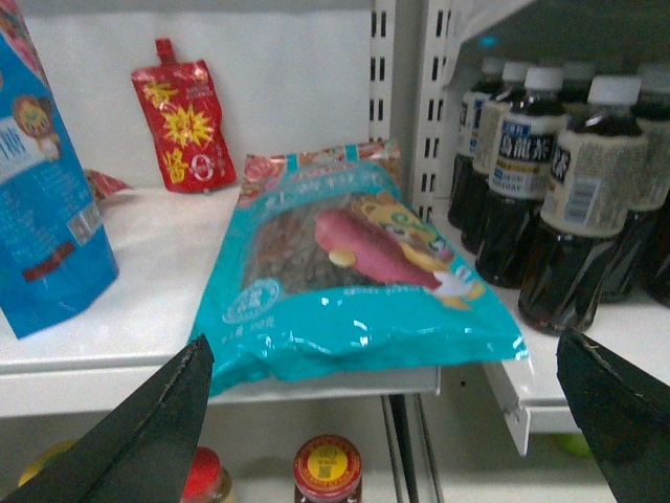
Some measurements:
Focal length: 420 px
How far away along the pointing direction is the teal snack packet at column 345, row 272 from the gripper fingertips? 17.1 centimeters
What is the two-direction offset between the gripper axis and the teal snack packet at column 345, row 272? left 0.6 centimeters, then down 8.6 centimeters
